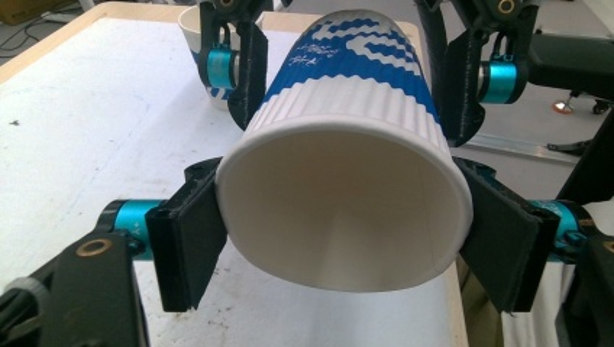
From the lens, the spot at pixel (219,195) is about 8 cm away.
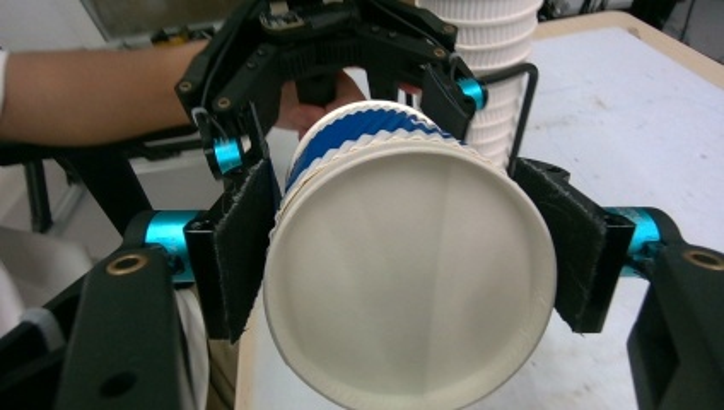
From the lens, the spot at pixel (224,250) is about 8 cm away.
